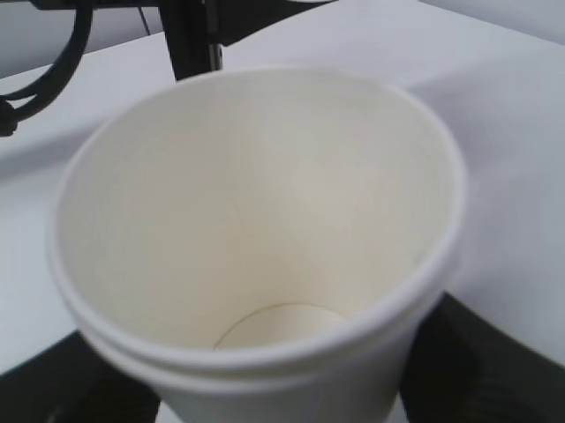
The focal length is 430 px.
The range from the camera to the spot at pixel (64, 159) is 38 cm.
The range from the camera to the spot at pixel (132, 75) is 53 cm.
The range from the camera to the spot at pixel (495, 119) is 32 cm.
